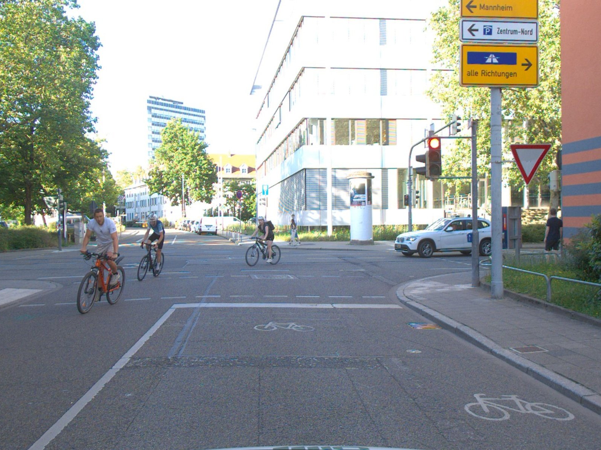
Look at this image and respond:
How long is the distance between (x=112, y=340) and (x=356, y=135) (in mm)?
41061

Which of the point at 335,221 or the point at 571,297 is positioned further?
the point at 335,221

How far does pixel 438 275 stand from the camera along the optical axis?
16944 millimetres

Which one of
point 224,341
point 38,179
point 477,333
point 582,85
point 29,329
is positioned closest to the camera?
point 224,341

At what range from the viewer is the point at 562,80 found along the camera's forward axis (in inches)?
680

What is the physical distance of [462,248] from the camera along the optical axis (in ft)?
81.3

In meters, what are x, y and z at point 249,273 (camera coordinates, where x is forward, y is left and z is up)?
(17.19, 1.43, -1.32)

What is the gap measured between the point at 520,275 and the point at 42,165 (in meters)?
39.1

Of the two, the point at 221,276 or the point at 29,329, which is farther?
the point at 221,276

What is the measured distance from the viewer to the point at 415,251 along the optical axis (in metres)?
25.8

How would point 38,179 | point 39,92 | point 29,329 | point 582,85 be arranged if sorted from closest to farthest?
point 29,329 → point 582,85 → point 39,92 → point 38,179

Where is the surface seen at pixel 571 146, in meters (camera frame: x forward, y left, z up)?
(17.03, -7.56, 2.10)

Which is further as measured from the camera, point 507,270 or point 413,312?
point 507,270

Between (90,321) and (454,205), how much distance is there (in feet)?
140

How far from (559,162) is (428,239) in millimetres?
6836

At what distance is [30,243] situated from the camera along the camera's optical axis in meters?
35.2

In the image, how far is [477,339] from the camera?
824cm

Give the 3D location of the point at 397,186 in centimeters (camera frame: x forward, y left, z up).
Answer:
(5676, -906, 347)

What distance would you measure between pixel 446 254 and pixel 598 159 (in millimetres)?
10027

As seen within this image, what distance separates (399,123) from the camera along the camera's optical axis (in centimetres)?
4822

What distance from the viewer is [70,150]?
119ft

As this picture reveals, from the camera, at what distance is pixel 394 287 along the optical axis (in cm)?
1433

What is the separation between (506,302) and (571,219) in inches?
298
